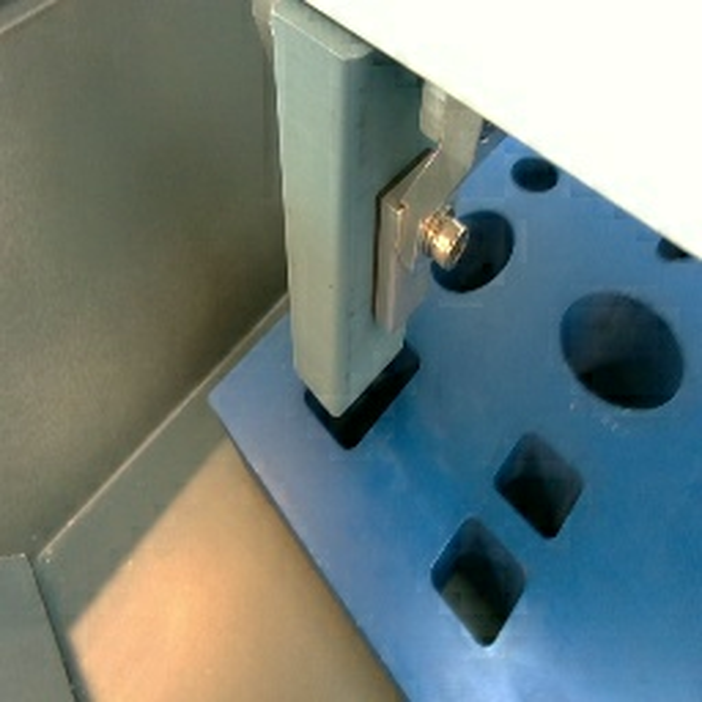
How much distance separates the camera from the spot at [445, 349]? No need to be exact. The camera is 17 centimeters from the spot at [445, 349].
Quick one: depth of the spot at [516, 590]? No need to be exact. 14 centimeters, roughly.
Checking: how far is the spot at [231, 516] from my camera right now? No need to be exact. The camera is 20 centimeters from the spot at [231, 516].
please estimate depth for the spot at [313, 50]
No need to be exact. I'd estimate 9 centimeters.
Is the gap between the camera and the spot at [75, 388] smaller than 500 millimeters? yes
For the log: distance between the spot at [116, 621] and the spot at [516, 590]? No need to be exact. approx 17 centimeters
